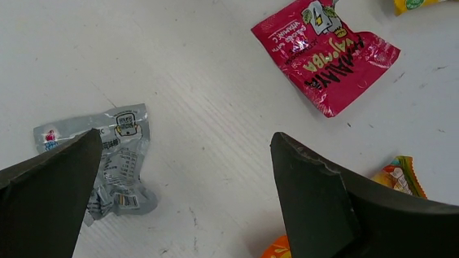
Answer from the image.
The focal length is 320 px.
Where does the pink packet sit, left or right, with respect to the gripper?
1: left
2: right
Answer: 2
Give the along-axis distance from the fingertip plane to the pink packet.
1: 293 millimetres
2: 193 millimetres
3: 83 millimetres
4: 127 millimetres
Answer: 4
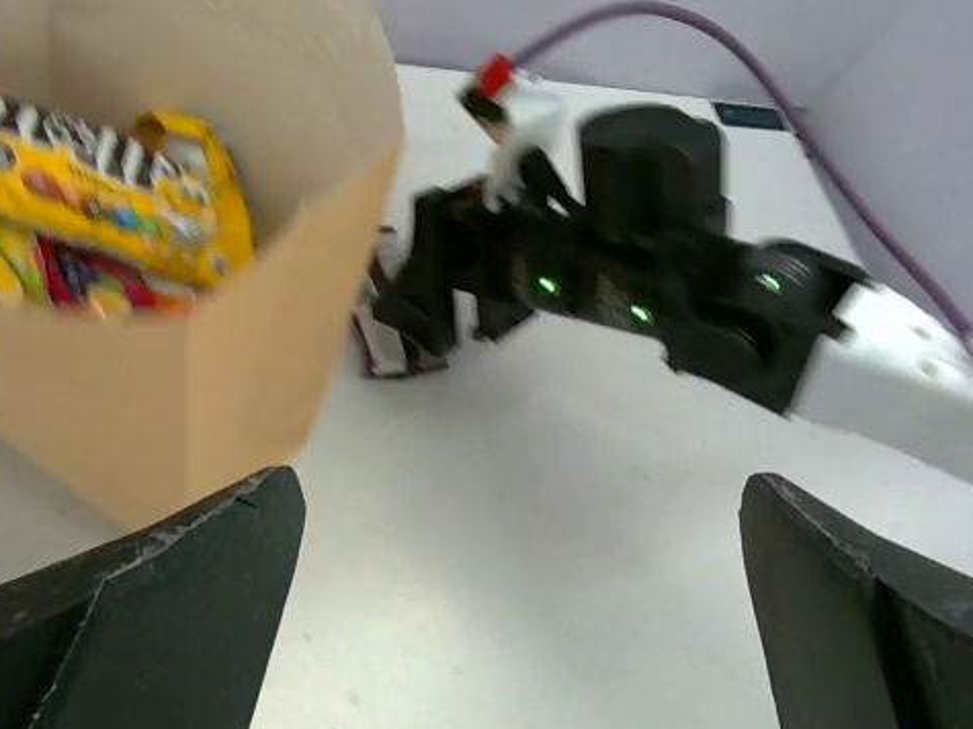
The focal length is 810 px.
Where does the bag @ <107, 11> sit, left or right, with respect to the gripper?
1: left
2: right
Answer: 1
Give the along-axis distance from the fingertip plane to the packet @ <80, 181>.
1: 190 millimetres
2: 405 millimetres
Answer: 1
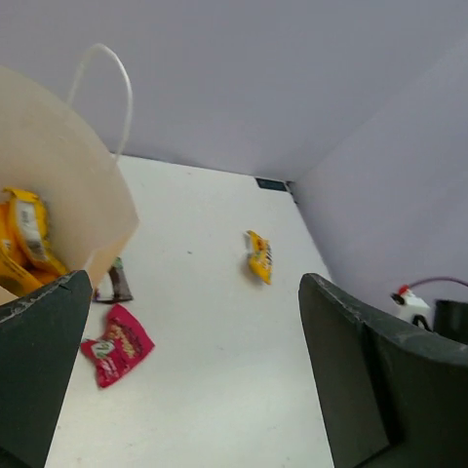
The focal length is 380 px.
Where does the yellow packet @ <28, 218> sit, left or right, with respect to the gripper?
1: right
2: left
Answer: 2
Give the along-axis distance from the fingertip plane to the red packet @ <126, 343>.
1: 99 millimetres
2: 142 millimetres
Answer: 2
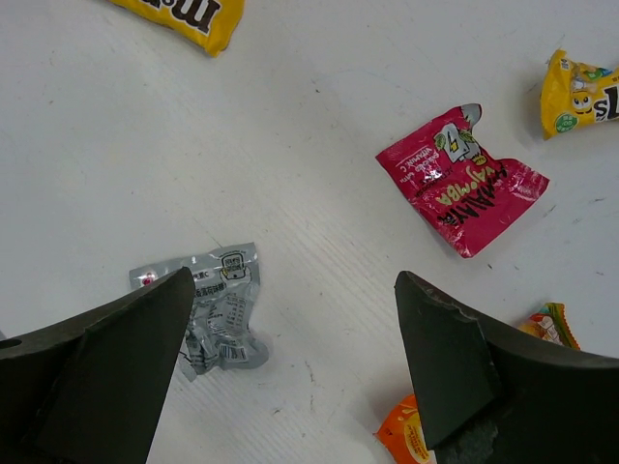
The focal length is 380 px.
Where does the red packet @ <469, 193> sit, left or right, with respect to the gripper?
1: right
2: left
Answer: 1
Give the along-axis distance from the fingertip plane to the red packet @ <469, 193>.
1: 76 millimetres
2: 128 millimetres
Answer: 2
